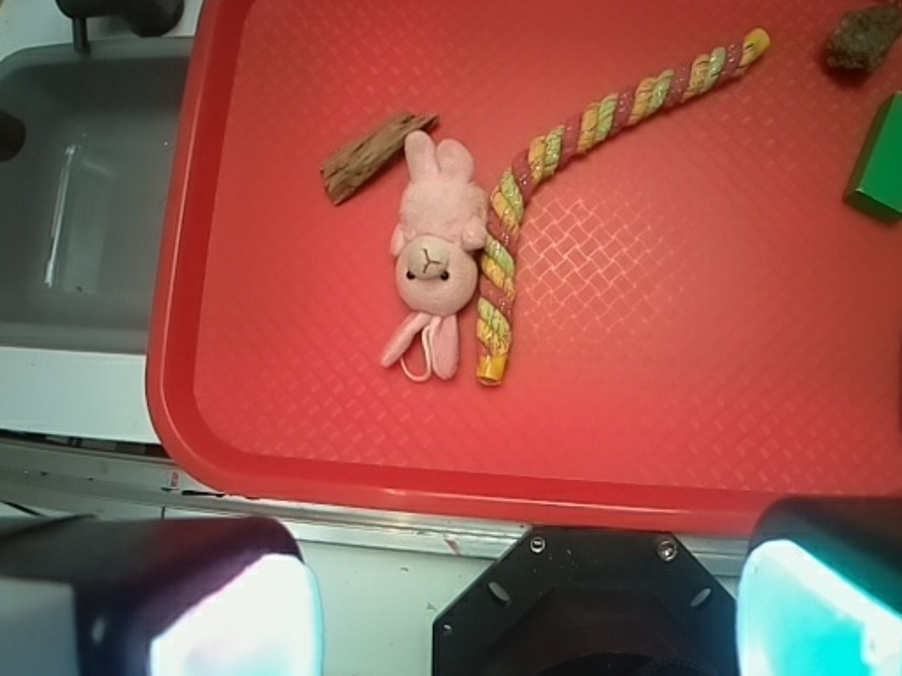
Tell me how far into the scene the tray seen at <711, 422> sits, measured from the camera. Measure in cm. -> 27.8 centimetres
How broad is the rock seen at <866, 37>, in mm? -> 29 millimetres
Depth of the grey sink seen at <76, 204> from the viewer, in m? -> 0.299 metres
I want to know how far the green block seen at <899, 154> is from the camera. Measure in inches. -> 10.9 inches
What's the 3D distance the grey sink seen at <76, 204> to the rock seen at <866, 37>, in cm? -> 42.5 centimetres
